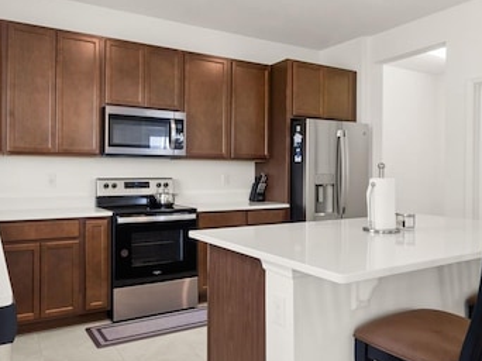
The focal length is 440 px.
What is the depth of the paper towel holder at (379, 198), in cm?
214.6
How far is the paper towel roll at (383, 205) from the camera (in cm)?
216.6
